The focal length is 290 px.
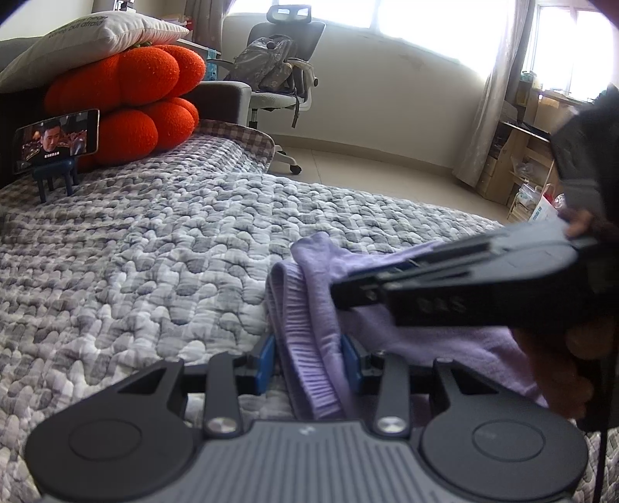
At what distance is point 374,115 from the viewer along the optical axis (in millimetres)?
2026

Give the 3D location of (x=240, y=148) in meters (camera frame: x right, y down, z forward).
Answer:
(-0.166, -0.312, 0.669)

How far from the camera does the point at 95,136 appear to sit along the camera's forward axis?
12.62 inches

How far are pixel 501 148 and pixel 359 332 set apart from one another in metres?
2.467

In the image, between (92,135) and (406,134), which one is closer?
(92,135)

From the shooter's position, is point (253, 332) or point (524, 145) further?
point (524, 145)

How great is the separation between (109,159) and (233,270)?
1.312 feet

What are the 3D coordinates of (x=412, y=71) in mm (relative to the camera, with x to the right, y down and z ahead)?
(840, -1609, 1781)

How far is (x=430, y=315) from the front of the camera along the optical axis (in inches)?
4.59

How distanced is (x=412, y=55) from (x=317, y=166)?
4.211 ft

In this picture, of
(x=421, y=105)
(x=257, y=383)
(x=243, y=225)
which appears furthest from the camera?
(x=421, y=105)

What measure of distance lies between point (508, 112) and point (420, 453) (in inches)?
107.36

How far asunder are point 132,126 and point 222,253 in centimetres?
38.0

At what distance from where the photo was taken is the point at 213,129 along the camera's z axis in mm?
671

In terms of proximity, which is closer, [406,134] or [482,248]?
[482,248]

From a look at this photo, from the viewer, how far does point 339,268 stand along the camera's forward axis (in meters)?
0.191

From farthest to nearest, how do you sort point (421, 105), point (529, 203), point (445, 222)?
point (421, 105)
point (529, 203)
point (445, 222)

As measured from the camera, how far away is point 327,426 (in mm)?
61

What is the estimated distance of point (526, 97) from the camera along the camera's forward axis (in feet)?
5.343

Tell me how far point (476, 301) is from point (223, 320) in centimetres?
14.1

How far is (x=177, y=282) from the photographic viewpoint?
195 millimetres

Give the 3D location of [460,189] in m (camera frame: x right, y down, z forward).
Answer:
(1.270, -0.688, 2.090)

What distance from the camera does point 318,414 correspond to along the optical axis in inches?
4.72
